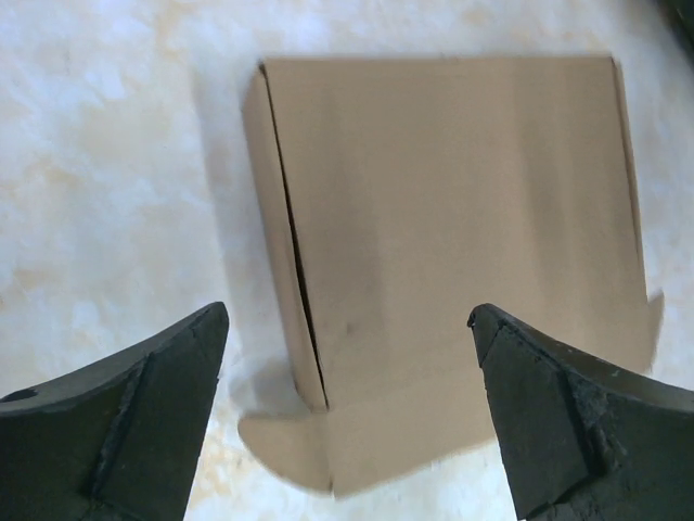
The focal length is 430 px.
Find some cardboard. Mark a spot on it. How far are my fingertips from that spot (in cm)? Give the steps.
Where the fingertips would meet: pixel (355, 315), depth ≈ 14.9 cm
Cardboard: pixel (432, 189), depth ≈ 24.3 cm
Ahead = object depth − fingertip depth = 24.3 − 14.9 = 9.4 cm
Right of the fingertips ≈ 4.5 cm
Down from the fingertips ≈ -6.0 cm
Straight-line distance = √(ahead² + right² + down²) = √(9.4² + 4.5² + (-6.0)²) = 12.0 cm
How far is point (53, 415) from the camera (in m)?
0.064
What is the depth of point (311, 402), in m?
0.226
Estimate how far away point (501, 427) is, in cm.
12.4
